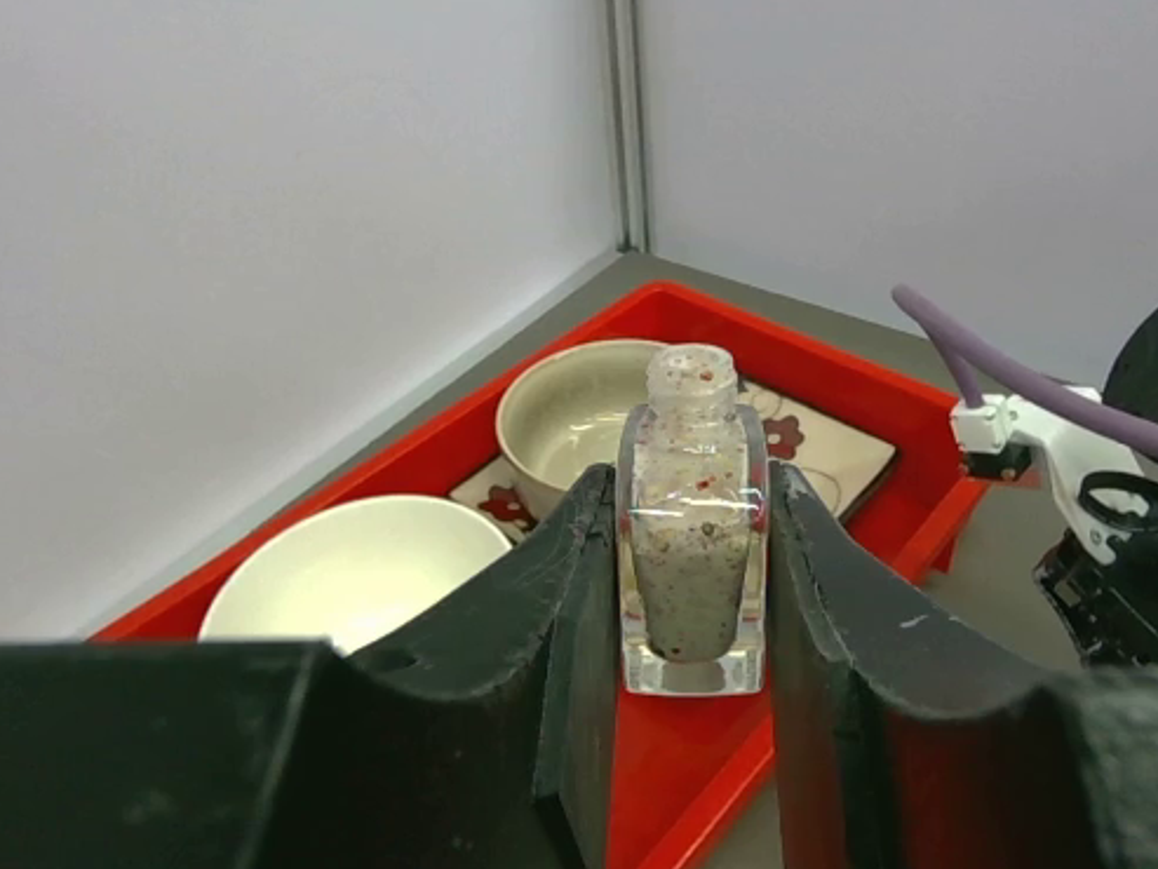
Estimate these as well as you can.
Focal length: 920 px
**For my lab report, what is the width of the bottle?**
Looks like 2.0 cm.

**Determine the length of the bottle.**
Estimated 5.0 cm.

